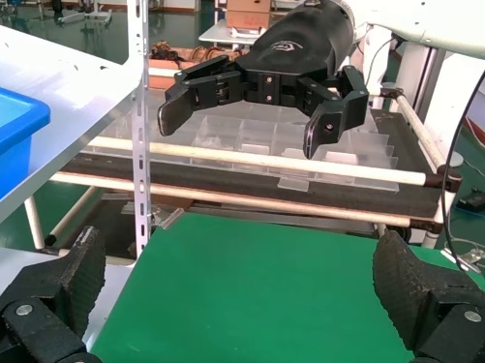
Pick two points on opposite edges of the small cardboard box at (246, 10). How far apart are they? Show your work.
Physical size ≈ 34.4 cm
Endpoints: (227, 10), (270, 11)
Apparent size = √((270 − 227)² + (11 − 10)²) = 43 px
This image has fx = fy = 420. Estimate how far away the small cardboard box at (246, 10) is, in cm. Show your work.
Distance from the camera = focal length × physical size ÷ apparent size = 420 × 34.4 ÷ 43 = 336.0 cm
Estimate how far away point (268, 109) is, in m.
1.283
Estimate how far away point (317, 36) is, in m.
0.350
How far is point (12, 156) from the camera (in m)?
0.335
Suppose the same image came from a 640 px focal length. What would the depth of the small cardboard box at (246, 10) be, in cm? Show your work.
Distance from the camera = focal length × physical size ÷ apparent size = 640 × 34.4 ÷ 43 = 512.0 cm
